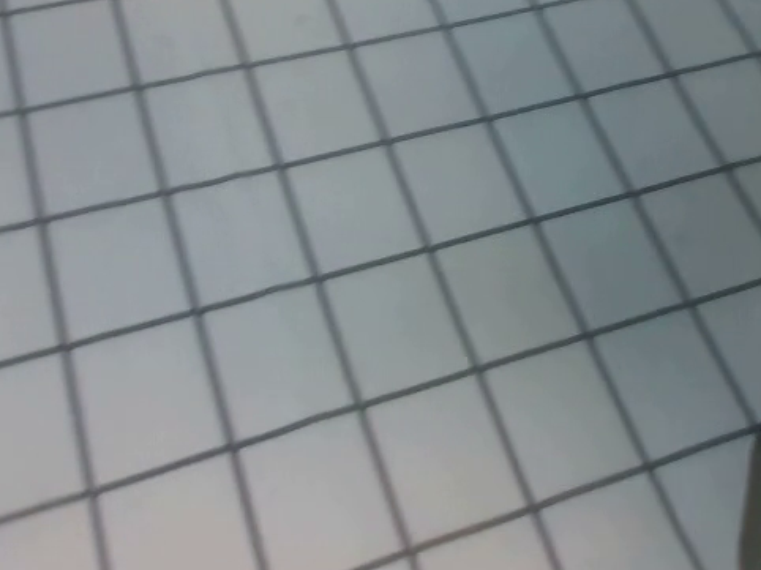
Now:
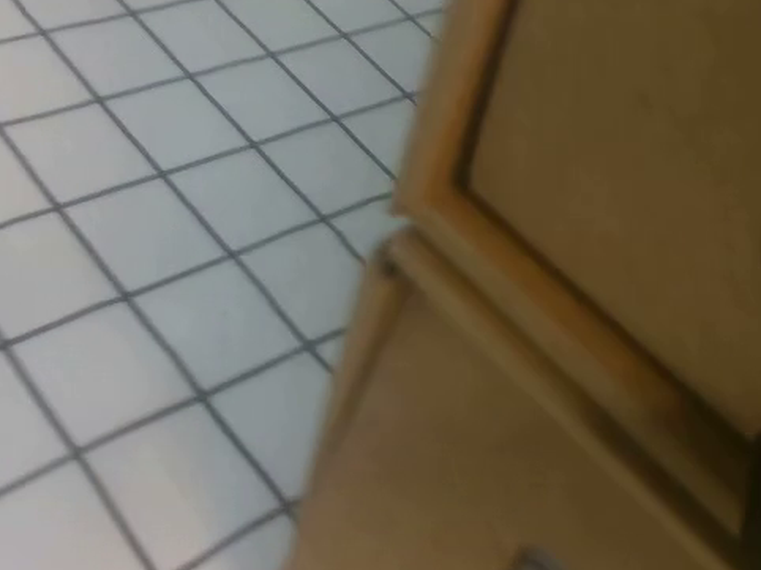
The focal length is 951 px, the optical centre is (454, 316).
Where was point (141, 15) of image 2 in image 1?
out of view
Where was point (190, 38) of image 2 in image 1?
out of view
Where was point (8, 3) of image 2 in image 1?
out of view
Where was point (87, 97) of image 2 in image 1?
out of view
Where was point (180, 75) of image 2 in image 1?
out of view
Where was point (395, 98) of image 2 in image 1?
out of view
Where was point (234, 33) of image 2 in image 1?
out of view
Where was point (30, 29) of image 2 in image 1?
out of view
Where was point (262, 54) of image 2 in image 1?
out of view
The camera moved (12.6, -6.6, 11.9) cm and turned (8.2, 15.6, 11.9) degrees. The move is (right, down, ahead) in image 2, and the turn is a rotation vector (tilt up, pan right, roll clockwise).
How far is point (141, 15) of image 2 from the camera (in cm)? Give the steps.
Same point in image 1: out of view, so can't triangulate
Estimated depth ≈ 45.6 cm
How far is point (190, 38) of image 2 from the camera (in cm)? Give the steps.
Same point in image 1: out of view, so can't triangulate
Estimated depth ≈ 45.3 cm
